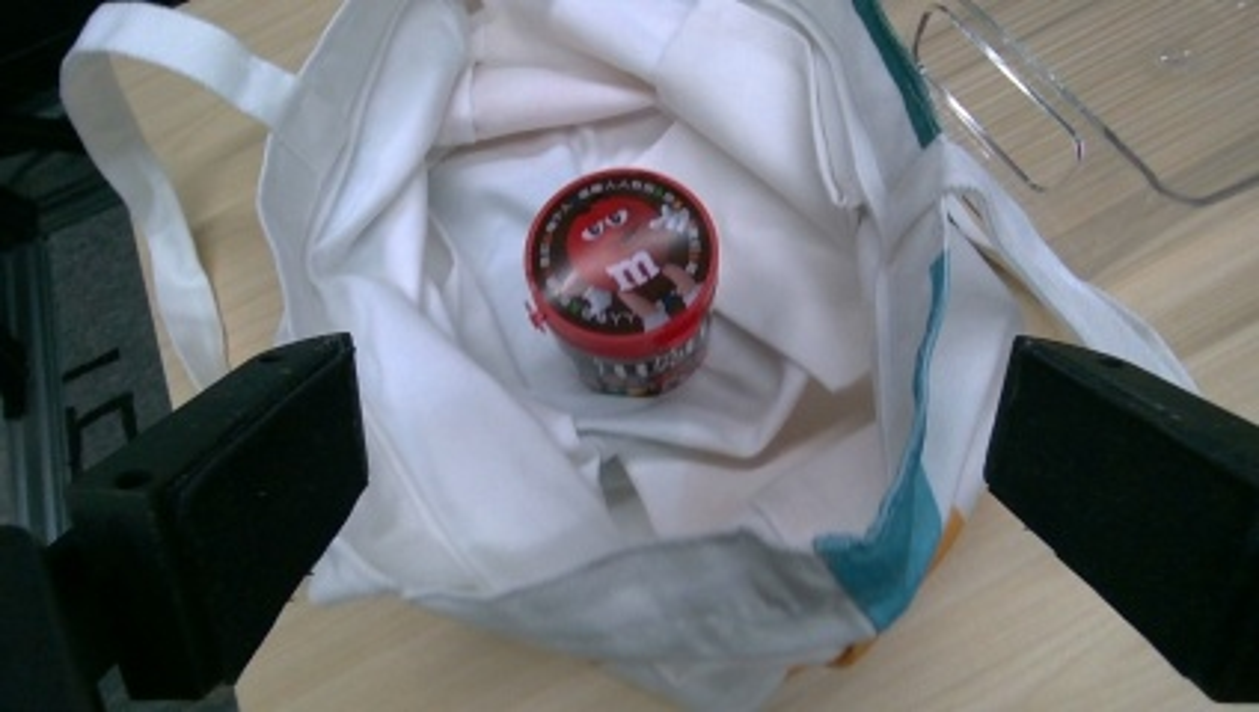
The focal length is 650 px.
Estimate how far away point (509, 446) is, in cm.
21.0
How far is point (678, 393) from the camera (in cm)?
25.9
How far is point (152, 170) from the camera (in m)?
0.309
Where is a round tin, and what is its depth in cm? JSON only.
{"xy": [622, 232], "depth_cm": 21.1}
